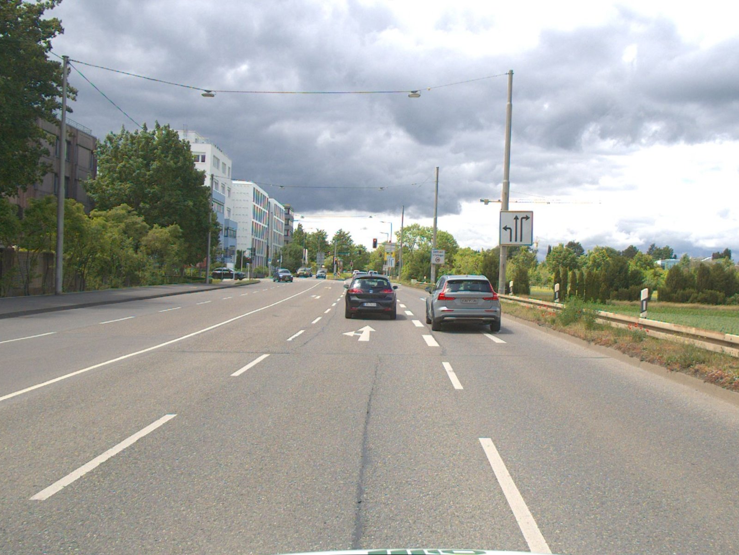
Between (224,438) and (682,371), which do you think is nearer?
(224,438)

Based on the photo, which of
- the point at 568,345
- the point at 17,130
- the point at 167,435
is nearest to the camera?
the point at 167,435

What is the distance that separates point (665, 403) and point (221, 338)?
10.7 meters

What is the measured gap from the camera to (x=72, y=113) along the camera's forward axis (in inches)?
1380

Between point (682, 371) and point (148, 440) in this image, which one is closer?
point (148, 440)

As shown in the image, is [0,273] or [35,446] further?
[0,273]

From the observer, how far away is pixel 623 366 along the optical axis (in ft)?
41.2

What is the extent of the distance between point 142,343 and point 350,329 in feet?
21.2

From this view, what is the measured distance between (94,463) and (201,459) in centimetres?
85

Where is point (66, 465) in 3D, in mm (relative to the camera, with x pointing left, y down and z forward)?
(2377, 1401, 5916)

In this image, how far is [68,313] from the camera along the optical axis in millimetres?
25099

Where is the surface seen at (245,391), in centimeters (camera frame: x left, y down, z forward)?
(160, 139, 962)

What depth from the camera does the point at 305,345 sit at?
15.6 meters

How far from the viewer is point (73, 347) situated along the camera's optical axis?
14788mm

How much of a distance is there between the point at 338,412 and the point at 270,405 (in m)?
0.91

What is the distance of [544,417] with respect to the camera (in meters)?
8.09

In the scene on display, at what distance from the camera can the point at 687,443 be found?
680cm

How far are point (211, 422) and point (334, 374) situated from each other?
12.0ft

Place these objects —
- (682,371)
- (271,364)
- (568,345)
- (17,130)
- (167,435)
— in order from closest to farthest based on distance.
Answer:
(167,435) → (682,371) → (271,364) → (568,345) → (17,130)

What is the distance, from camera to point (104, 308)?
28.9 meters

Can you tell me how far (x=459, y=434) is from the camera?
7.24 meters

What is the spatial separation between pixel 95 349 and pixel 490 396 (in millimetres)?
8414

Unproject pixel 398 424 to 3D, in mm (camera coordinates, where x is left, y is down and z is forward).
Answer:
(-306, 1451, 7710)
